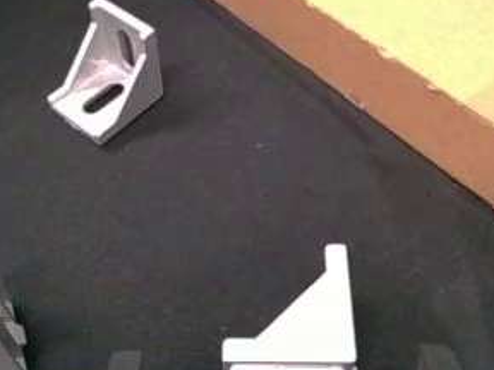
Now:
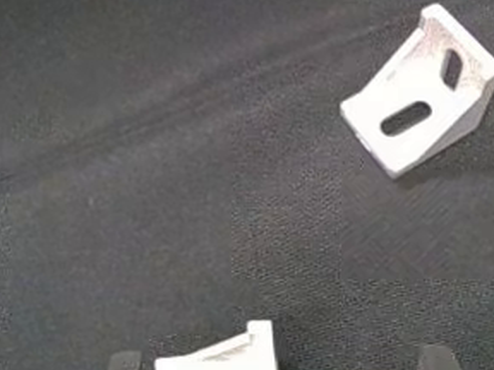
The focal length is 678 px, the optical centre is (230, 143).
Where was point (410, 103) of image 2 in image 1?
[106, 86]
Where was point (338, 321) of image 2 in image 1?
[68, 263]
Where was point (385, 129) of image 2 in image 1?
[87, 110]
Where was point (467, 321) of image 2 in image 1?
[175, 235]
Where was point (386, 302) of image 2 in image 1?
[107, 238]
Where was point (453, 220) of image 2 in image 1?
[155, 165]
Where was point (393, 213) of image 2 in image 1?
[105, 171]
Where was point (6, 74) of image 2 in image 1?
out of view
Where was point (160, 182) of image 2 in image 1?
out of view
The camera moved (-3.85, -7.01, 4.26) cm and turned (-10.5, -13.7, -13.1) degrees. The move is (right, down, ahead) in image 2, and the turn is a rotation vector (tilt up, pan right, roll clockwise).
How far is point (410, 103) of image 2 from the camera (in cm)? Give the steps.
Same point in image 1: (106, 86)
Lens distortion: small
Corrected for the turn = (106, 86) rotated by (10.5, 13.7, 13.1) degrees = (298, -49)
Shift in y = -49 − 103 = -152 px
Pixels from centre = -49 − 143 = -192 px
Depth = (focal length × move down − pixels from centre × move ahead) / shift = (678 × (-7.01) − (-192) × 4.26) / (-152) = (-4752.78 − (-817.92)) / (-152) = -3934.86 / (-152) = 25.9 cm
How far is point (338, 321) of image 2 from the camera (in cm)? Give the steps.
Same point in image 1: (68, 263)
Lens distortion: small
Corrected for the turn = (68, 263) rotated by (10.5, 13.7, 13.1) degrees = (225, 116)
Shift in y = 116 − 321 = -205 px
Pixels from centre = 116 − 143 = -27 px
Depth = (focal length × move down − pixels from centre × move ahead) / shift = (678 × (-7.01) − (-27) × 4.26) / (-205) = (-4752.78 − (-115.02)) / (-205) = -4637.76 / (-205) = 22.6 cm
